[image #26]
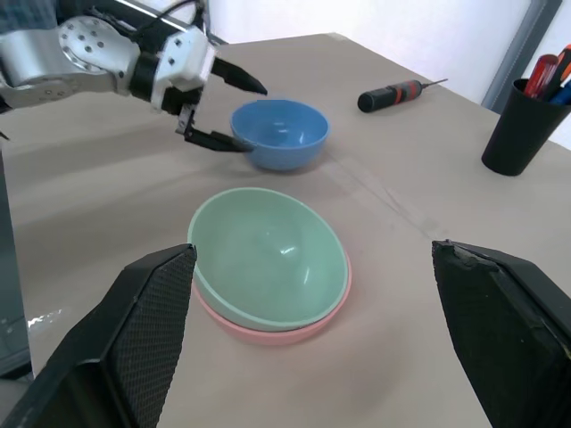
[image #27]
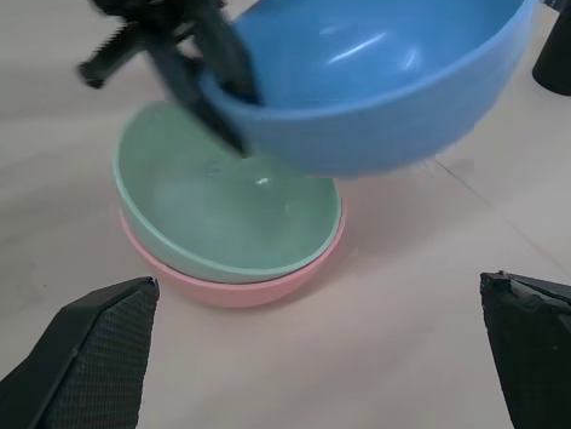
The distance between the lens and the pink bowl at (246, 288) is 25.1 centimetres.
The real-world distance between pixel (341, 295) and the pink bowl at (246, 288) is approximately 8.3 centimetres.
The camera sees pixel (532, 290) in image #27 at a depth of 8.5 centimetres.
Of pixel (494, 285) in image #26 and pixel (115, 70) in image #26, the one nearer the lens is pixel (494, 285) in image #26.
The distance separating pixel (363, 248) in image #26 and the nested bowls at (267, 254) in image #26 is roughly 10.9 centimetres.
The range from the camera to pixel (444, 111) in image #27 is 17.5 centimetres.
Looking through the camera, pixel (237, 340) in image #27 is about 27.9 centimetres away.
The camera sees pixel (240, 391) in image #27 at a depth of 25.8 centimetres.
